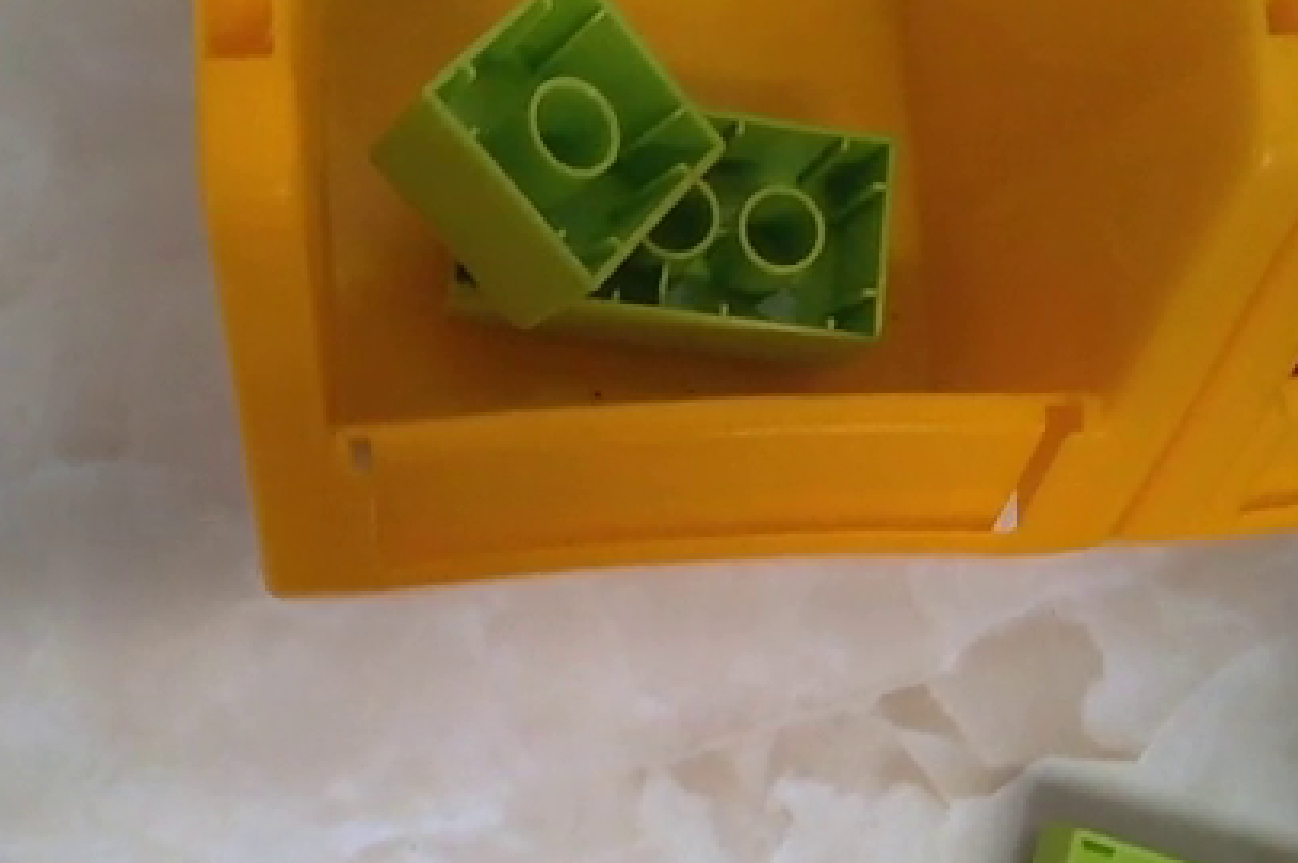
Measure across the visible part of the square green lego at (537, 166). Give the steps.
Actual size ≈ 3.6 cm
Edge pixels: (445, 243), (659, 66)
Size in the image = √((659 - 445)² + (243 - 66)²) = 278 px
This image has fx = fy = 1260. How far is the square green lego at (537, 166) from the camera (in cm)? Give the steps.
Depth = focal length · actual size / size in the image = 1260 · 3.6 / 278 = 16.3 cm
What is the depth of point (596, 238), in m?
0.162
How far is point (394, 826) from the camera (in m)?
0.198
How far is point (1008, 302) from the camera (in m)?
0.184
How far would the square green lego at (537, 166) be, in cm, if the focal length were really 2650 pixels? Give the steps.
Depth = focal length · actual size / size in the image = 2650 · 3.6 / 278 = 34.3 cm
